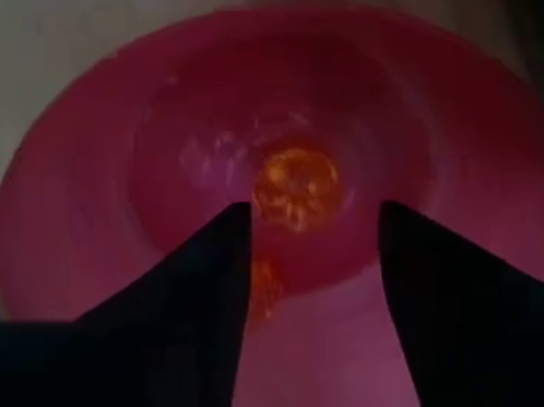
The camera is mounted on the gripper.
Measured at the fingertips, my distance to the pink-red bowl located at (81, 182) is 66 millimeters.
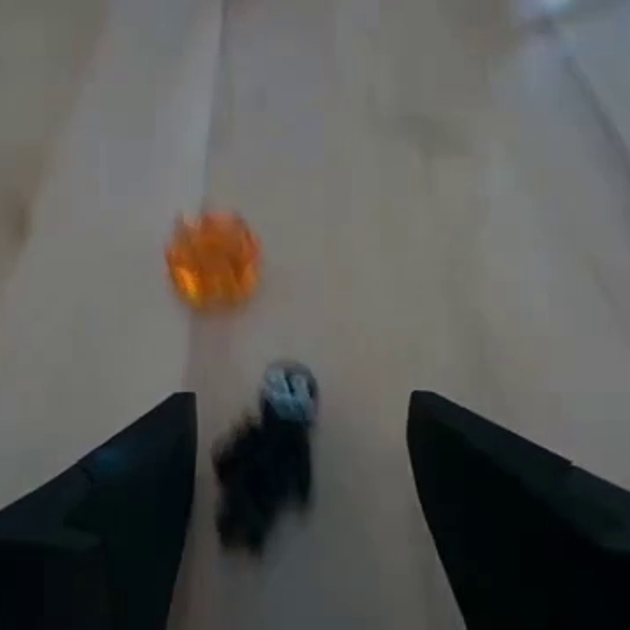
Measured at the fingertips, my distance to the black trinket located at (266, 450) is 11 millimeters.
